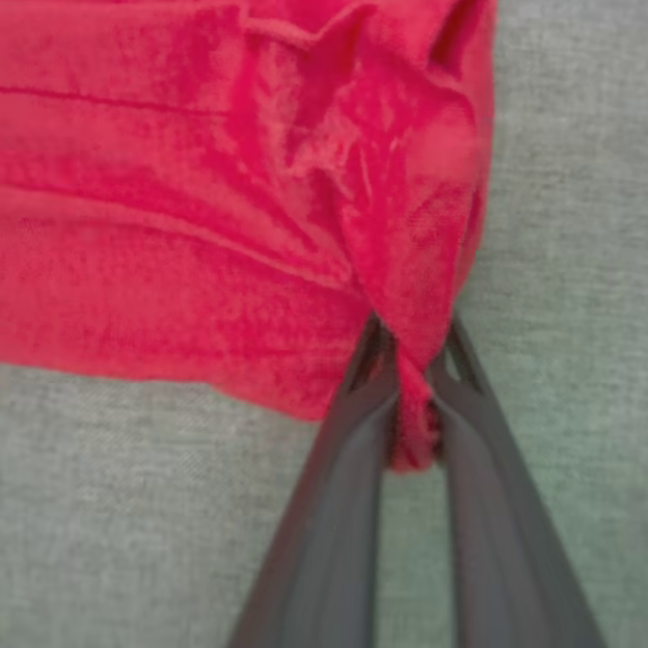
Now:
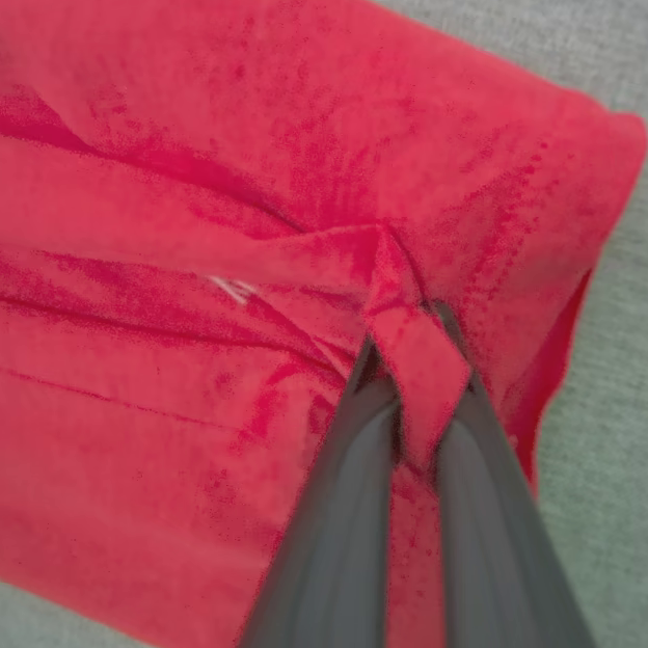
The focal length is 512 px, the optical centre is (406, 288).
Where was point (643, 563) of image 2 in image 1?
out of view
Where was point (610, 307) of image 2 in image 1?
[634, 296]
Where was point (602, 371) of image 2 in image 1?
[639, 361]
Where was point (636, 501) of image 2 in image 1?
out of view
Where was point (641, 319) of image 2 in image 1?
out of view
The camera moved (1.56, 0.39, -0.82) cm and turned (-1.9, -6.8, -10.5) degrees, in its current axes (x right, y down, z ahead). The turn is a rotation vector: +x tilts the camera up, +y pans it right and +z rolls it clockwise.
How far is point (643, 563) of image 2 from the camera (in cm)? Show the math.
Match in image 1: out of view, so can't triangulate
Depth: about 10.8 cm
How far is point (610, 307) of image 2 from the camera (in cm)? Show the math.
Match in image 1: (634, 296)
Lens distortion: small
Without the rotation = (634, 296) rotated by (1.9, 6.8, 10.5) degrees = (706, 329)
Shift in x = 706 - 610 = 96 px
Pixels from centre = 706 - 406 = 300 px
Depth = (focal length * move right - pixels from centre * move ahead) / shift = (512 * 1.56 - 300 * (-0.82)) / 96 = (798.72 - (-246)) / 96 = 1044.72 / 96 = 10.9 cm
